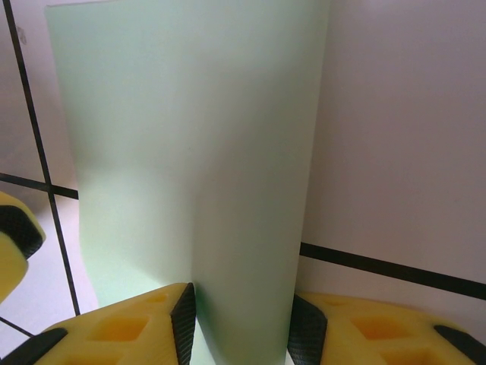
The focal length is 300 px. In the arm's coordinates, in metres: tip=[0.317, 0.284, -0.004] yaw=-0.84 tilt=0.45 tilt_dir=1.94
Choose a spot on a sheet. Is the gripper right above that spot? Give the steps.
Sheet: at (190, 152)
Going straight down, the gripper lands at: (249, 296)
Gap right in the image: about -0.010 m
Gap up in the image: about 0.047 m
Image right, in the arm's axes = (cos(yaw), sin(yaw)) = (cos(-0.84), sin(-0.84)) = (0.667, -0.745)
Image up, in the arm's axes = (-sin(yaw), cos(yaw)) = (0.745, 0.667)
Move = gap right * image right + gap up * image up = -0.010 * (0.667, -0.745) + 0.047 * (0.745, 0.667) = (0.028, 0.039) m
New position = tip + move = (0.317, 0.284) + (0.028, 0.039) = (0.345, 0.323) m
Distance to move = sqrt(0.028^2 + 0.039^2) = 0.048 m
Lined up (within 0.02 m)? 0.048 >= 0.02, so no
